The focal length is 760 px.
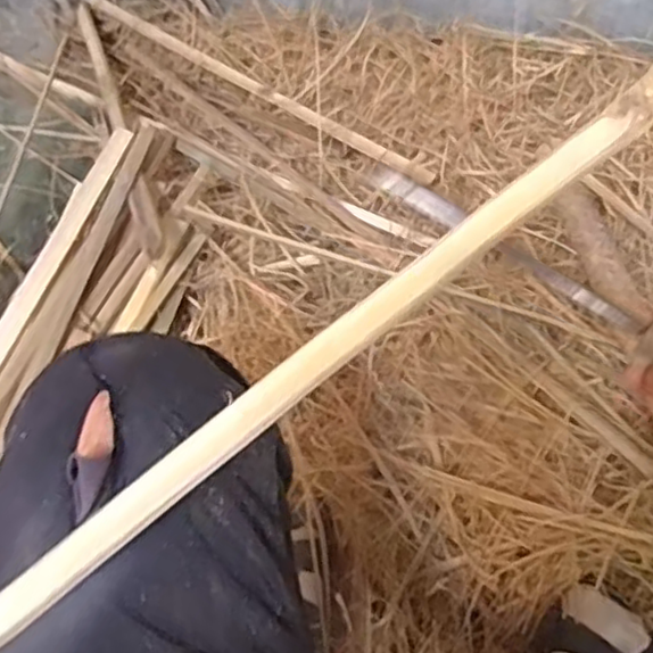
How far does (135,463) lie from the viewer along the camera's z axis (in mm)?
448

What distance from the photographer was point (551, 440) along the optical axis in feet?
2.533

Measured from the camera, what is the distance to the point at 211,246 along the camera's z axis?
89.9 centimetres

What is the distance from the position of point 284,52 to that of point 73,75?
1.235ft

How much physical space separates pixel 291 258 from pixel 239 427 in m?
0.493

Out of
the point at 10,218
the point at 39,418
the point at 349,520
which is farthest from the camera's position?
the point at 10,218

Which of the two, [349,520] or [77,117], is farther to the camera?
[77,117]

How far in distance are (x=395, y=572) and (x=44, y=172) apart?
643mm

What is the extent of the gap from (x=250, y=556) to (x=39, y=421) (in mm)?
153

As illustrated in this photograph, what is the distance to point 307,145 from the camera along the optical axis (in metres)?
1.021

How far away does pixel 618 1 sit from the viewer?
81.3cm

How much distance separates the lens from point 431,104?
37.45 inches

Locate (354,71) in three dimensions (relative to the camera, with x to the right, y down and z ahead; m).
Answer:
(0.039, -0.353, 1.023)

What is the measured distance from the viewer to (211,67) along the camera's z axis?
3.692ft

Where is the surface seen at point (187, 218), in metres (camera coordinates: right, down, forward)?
(-0.168, -0.131, 0.916)

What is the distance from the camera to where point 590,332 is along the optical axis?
0.791 m

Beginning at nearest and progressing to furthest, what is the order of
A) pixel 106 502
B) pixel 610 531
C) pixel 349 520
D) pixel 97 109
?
1. pixel 106 502
2. pixel 610 531
3. pixel 349 520
4. pixel 97 109

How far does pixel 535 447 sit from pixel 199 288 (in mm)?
422

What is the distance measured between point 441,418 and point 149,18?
85.2cm

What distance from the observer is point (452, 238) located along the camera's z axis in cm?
41.0

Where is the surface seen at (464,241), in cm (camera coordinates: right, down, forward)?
(7.6, -4.7, 40.9)

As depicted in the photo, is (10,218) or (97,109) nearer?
(10,218)

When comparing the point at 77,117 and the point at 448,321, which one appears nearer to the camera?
the point at 448,321
